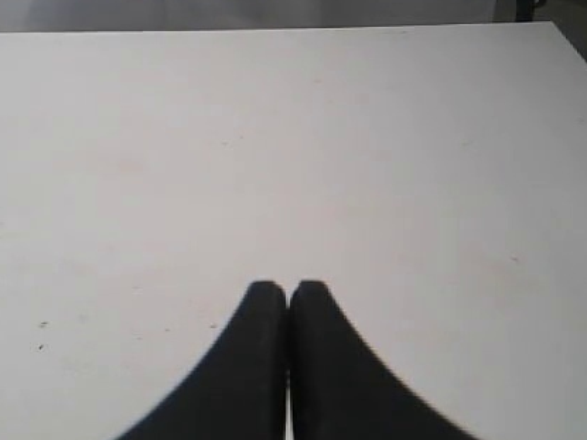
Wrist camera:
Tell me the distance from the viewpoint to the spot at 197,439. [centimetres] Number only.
7
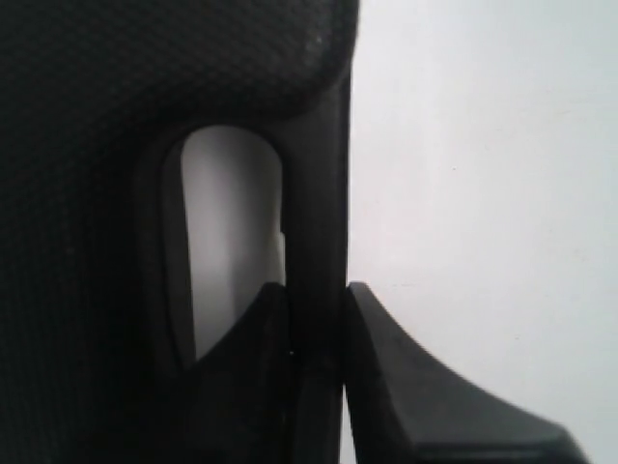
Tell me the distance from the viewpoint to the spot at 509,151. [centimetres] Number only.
16
